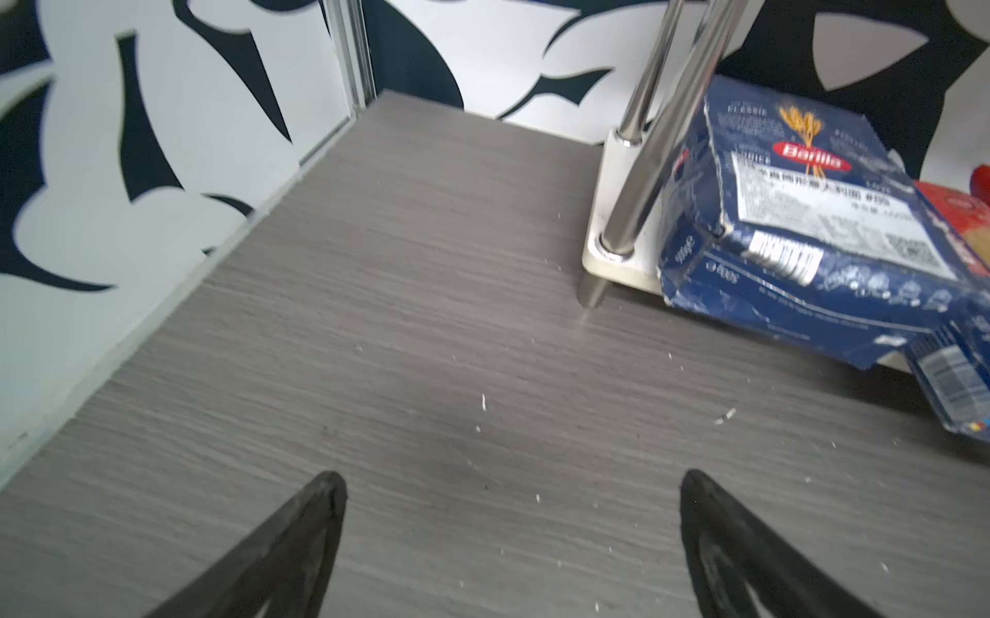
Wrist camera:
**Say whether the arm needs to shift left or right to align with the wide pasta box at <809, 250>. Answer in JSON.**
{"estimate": "right"}

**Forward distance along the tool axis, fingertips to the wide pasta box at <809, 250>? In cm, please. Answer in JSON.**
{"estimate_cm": 11.1}

